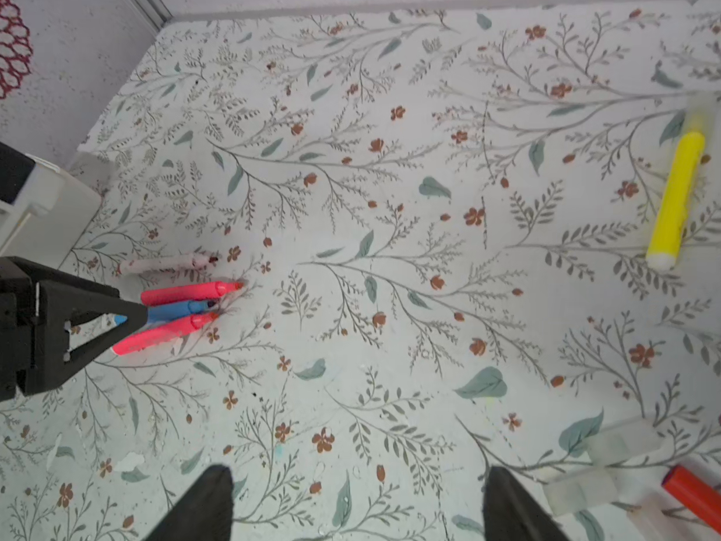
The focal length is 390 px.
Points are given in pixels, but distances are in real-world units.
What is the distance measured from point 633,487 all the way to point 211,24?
28.33 inches

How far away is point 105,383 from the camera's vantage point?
0.387 metres

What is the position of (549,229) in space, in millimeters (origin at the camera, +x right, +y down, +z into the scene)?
(141, -29, 294)

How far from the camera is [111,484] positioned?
340 mm

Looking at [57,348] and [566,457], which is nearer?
[566,457]

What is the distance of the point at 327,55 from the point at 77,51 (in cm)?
45.7

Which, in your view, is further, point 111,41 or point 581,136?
point 111,41

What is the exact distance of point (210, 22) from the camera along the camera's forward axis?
607 mm

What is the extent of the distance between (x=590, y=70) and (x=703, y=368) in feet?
0.784

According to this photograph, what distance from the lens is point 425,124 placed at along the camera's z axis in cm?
37.5

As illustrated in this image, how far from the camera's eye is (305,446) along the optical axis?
0.965ft

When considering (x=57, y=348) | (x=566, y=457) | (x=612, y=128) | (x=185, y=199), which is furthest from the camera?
(x=185, y=199)

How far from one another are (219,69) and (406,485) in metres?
0.540

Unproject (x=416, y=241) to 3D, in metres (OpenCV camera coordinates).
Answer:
(0.047, -0.024, 0.329)

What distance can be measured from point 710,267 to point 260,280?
0.339 meters

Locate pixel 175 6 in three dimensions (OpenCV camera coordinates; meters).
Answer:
(-0.325, -0.436, 0.677)

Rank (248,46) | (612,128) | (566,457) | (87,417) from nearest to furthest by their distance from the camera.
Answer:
(566,457)
(612,128)
(87,417)
(248,46)

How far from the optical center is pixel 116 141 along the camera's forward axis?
1.851 ft

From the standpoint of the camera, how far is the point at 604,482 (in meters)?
0.219

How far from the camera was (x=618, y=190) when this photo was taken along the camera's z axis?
0.941ft

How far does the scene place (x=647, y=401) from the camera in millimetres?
233

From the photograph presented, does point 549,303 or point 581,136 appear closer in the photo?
point 549,303

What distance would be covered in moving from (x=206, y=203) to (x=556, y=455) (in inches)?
15.64
